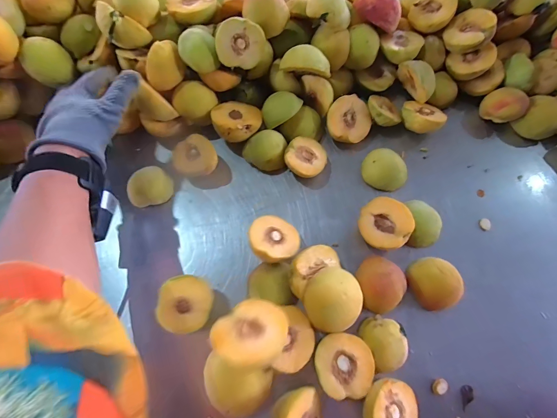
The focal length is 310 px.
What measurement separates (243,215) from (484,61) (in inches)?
15.45

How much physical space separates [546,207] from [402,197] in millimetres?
188

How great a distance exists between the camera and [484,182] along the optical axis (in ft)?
1.34

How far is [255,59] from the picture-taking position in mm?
394

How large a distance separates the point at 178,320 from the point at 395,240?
252mm

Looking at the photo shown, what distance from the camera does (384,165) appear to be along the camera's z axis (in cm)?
39.6

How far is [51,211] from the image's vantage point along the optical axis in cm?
25.6

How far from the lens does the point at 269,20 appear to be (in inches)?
15.16

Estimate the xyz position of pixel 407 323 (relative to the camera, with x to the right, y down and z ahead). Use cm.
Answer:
(15.0, 13.2, 35.5)

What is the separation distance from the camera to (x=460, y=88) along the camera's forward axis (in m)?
0.44

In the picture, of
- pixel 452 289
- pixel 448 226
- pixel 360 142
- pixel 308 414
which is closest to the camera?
pixel 308 414

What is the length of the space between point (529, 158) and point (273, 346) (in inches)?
16.81

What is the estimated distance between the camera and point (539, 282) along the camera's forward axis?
0.36 meters

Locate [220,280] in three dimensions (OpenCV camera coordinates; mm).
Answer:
(-68, 85, 375)

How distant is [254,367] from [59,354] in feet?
0.46

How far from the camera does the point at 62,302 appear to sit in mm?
213

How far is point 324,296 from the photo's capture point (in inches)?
12.58

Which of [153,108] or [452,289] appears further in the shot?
[153,108]

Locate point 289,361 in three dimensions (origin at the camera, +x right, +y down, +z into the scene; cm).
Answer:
(1.2, 15.2, 31.4)

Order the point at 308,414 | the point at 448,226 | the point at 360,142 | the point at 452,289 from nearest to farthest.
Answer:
the point at 308,414 → the point at 452,289 → the point at 448,226 → the point at 360,142

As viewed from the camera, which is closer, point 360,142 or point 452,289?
point 452,289

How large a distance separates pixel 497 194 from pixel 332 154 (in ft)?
0.75

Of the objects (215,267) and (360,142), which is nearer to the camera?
(215,267)
